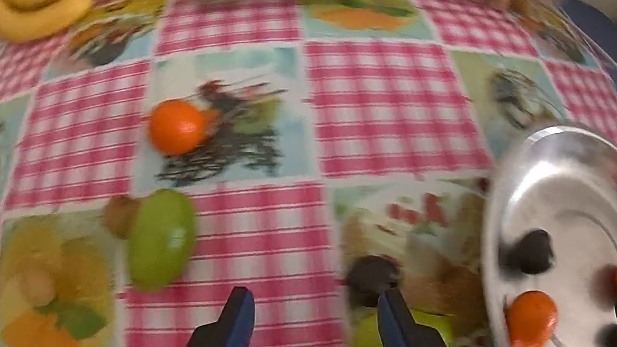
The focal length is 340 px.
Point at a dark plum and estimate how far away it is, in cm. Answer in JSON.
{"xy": [371, 276], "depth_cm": 16.7}
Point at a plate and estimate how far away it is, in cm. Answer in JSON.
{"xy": [519, 168], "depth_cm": 19.6}
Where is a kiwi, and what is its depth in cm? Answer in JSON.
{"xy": [121, 214], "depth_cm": 17.0}
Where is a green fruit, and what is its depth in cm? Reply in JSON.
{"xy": [161, 239], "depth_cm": 15.7}
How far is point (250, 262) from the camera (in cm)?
18.6
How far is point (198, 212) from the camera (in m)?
0.195
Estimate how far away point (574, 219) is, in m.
0.207
